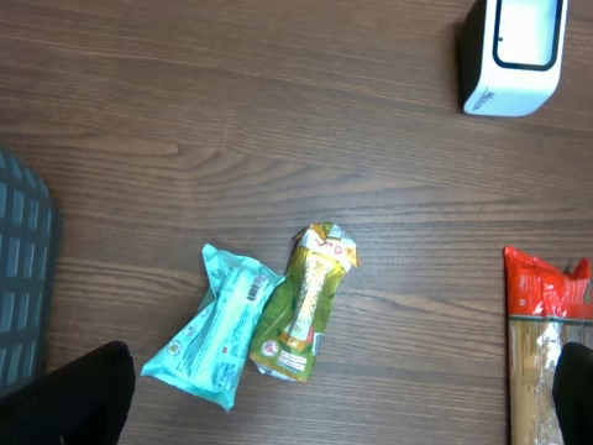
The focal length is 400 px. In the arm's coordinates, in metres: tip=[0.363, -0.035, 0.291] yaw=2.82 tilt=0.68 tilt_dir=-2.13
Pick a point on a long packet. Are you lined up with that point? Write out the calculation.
Long packet: pixel (290, 329)
Going straight down, the gripper lands at: (279, 322)
Offset right in the picture: about 0.009 m
Offset up in the picture: about -0.005 m
Picture right, in the arm's axes = (cos(yaw), sin(yaw)) = (cos(2.82), sin(2.82)) = (-0.949, 0.316)
Picture up, in the arm's axes = (-sin(yaw), cos(yaw)) = (-0.316, -0.949)
Move = offset right * picture right + offset up * picture up = 0.009 * (-0.949, 0.316) + (-0.005) * (-0.316, -0.949) = (-0.007, 0.008) m
New position = tip + move = (0.363, -0.035) + (-0.007, 0.008) = (0.356, -0.027) m
Length of the move = sqrt((-0.007)^2 + 0.008^2) = 0.011 m
Lined up (within 0.02 m)? 0.011 < 0.02, so yes
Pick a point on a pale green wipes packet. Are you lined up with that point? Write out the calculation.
Pale green wipes packet: pixel (200, 362)
Going straight down, the gripper lands at: (279, 322)
Offset right in the picture: about -0.065 m
Offset up in the picture: about -0.033 m
Picture right, in the arm's axes = (cos(yaw), sin(yaw)) = (cos(2.82), sin(2.82)) = (-0.949, 0.316)
Picture up, in the arm's axes = (-sin(yaw), cos(yaw)) = (-0.316, -0.949)
Move = offset right * picture right + offset up * picture up = -0.065 * (-0.949, 0.316) + (-0.033) * (-0.316, -0.949) = (0.072, 0.011) m
New position = tip + move = (0.363, -0.035) + (0.072, 0.011) = (0.435, -0.024) m
Length of the move = sqrt(0.072^2 + 0.011^2) = 0.073 m
Lined up (within 0.02 m)? 0.073 >= 0.02, so no
